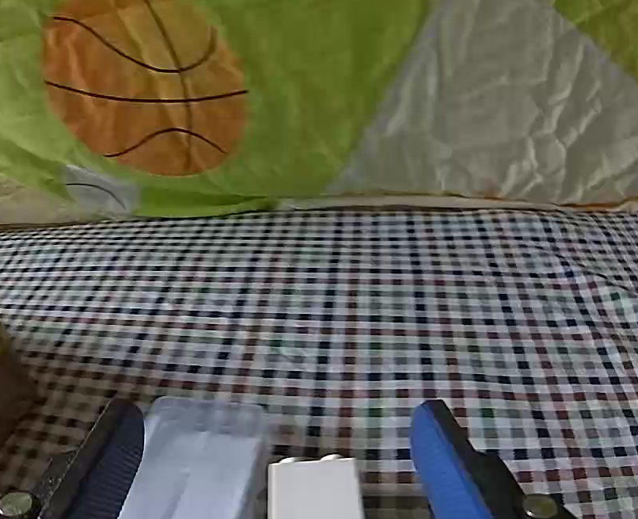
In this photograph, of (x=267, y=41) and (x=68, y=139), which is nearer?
(x=267, y=41)

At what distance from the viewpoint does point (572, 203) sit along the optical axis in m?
0.379

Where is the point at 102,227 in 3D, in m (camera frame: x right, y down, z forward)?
(-0.193, -0.031, 0.406)

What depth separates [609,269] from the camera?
310mm

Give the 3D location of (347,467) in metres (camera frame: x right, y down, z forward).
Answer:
(0.011, 0.075, 0.164)

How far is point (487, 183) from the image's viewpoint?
1.240 ft

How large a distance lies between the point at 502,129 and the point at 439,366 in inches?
7.97

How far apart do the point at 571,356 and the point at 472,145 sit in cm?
18.2

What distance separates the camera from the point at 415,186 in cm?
38.2

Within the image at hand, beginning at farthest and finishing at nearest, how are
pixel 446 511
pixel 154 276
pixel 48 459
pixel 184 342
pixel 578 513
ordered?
pixel 154 276, pixel 184 342, pixel 48 459, pixel 578 513, pixel 446 511

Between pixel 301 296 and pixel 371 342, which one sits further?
pixel 301 296

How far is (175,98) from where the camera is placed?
32.8 cm

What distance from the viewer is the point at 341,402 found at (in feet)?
0.757

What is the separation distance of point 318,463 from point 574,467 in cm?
12.0

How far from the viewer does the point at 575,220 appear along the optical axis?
0.369 meters

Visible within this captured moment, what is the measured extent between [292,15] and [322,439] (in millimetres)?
264

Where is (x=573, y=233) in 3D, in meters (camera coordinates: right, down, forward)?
(0.204, -0.022, 0.352)

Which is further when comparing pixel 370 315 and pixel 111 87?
pixel 111 87

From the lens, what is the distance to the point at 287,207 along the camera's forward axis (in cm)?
39.8

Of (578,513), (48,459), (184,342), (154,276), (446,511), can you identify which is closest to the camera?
(446,511)

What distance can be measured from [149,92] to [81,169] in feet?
0.313

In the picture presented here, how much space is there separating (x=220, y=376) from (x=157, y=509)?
0.323 feet

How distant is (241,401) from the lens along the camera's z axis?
0.767 feet
